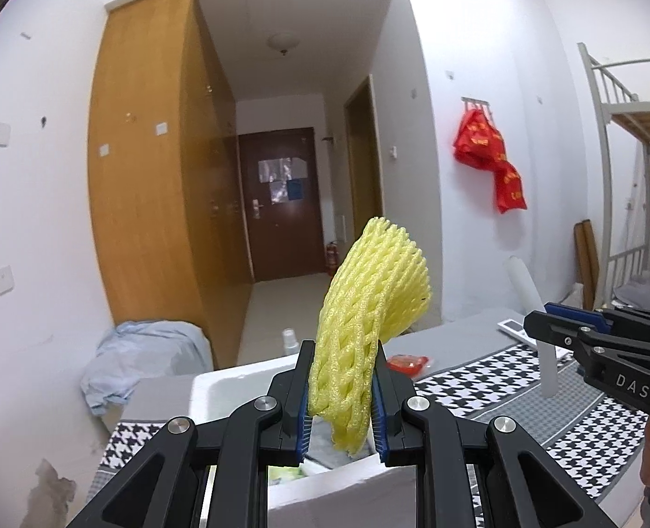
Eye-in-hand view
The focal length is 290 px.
Is the distance from the camera to the white foam box near (338,496) smaller than the distance from the camera to the tube near (523,282)?
A. No
B. Yes
B.
I want to know how far the spot at pixel (252,308) is from the camera.
A. 2.96 m
B. 1.55 m
A.
What's the distance from my viewpoint to the spot at pixel (129,161)?
A. 0.57 m
B. 0.14 m
C. 0.28 m
D. 1.14 m
D.
For this image, determine the depth of the spot at pixel (498,191).
A. 2.16 m
B. 1.38 m
C. 0.56 m
D. 0.88 m
B.
Give me the difference in range between the spot at pixel (512,86) and the spot at pixel (144,483), the first being farther.
A. 4.43 m
B. 2.34 m
C. 1.24 m
C.
